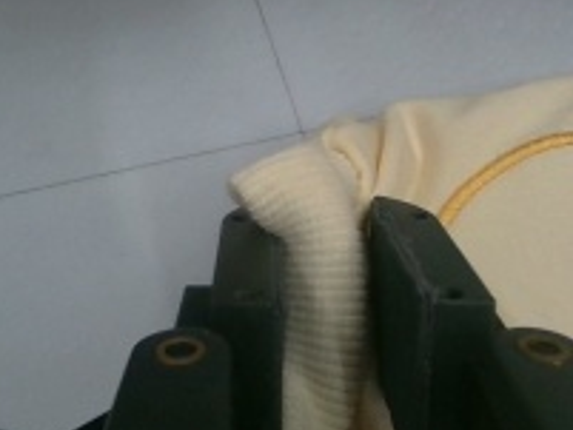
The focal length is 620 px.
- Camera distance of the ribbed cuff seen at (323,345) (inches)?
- 3.5 in
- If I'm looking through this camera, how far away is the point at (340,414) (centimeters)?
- 9.0 cm
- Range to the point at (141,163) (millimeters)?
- 136 mm
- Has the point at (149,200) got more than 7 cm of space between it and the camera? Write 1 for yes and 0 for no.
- 1
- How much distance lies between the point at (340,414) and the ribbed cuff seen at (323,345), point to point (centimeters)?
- 1.0 cm
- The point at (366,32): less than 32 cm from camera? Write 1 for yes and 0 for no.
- 1
